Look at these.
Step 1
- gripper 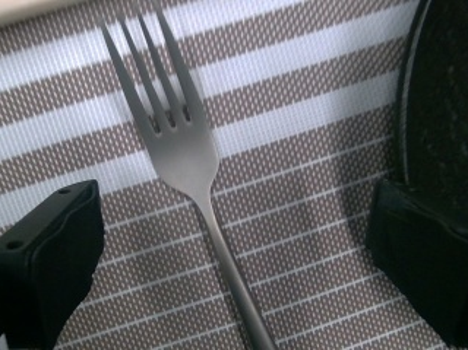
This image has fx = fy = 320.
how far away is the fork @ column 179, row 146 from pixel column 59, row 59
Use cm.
5.1 cm
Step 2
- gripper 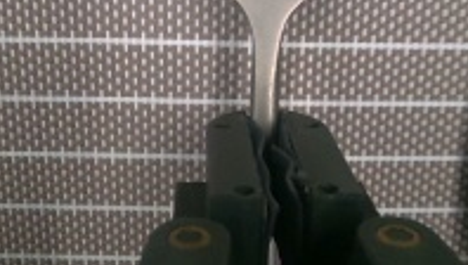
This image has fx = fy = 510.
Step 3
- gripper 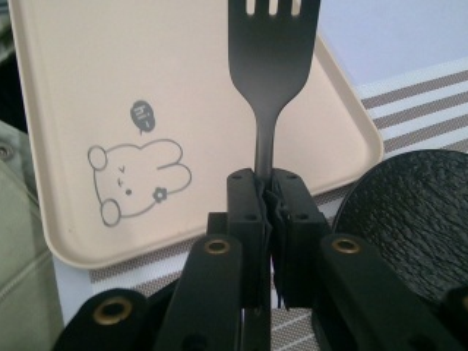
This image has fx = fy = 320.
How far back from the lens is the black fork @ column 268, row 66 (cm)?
10.6 cm
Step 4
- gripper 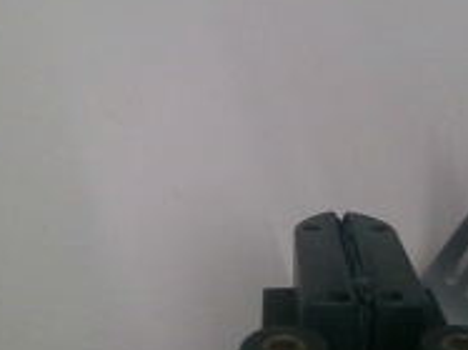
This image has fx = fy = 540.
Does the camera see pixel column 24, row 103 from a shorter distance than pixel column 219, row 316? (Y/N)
N
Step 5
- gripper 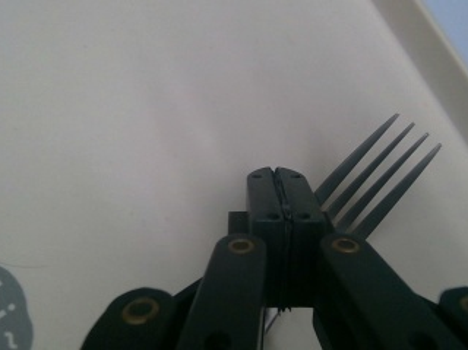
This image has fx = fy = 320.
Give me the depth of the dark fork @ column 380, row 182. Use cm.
11.7 cm
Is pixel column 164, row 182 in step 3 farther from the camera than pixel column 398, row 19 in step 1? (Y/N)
Y
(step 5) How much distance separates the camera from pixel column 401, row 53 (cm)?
12.9 cm
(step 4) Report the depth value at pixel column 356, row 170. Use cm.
14.0 cm
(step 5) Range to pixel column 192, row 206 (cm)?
11.3 cm
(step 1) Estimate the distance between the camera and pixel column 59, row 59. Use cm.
10.5 cm
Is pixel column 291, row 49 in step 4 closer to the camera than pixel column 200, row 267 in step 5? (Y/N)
N
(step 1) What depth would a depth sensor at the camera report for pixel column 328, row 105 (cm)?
12.3 cm
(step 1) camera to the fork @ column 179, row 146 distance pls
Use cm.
11.4 cm
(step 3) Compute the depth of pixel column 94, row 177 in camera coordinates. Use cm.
24.4 cm
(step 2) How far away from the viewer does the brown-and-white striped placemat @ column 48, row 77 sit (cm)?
11.1 cm
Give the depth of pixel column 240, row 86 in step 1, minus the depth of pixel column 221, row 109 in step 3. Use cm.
-16.2 cm
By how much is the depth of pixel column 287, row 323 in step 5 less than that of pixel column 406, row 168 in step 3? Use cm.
16.0 cm
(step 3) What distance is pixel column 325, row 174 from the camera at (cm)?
26.2 cm
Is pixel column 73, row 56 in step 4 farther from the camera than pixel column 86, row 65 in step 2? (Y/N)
Y
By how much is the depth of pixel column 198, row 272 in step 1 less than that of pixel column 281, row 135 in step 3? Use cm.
15.2 cm
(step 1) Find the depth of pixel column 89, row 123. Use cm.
10.9 cm
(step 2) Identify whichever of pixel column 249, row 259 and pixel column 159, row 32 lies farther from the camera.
pixel column 159, row 32
